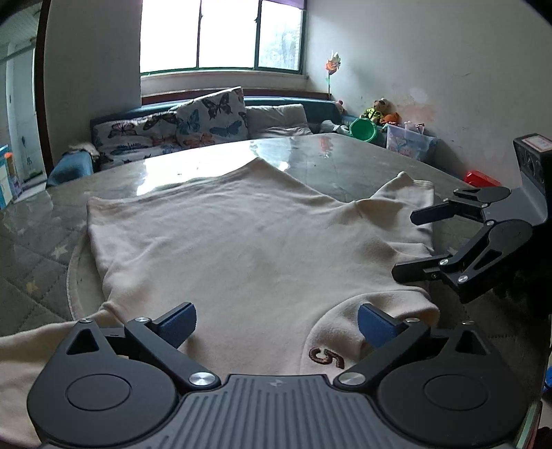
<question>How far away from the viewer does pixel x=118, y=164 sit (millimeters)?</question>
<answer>1271 millimeters</answer>
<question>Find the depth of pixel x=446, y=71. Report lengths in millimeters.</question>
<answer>1435 millimeters</answer>
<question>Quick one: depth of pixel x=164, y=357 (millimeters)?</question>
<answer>69 millimeters</answer>
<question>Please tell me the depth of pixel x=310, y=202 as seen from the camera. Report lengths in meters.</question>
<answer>0.324 meters</answer>
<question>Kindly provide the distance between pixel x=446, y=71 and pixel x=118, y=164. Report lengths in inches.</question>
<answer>101.6 inches</answer>
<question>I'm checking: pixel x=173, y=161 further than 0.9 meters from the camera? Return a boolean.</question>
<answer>False</answer>
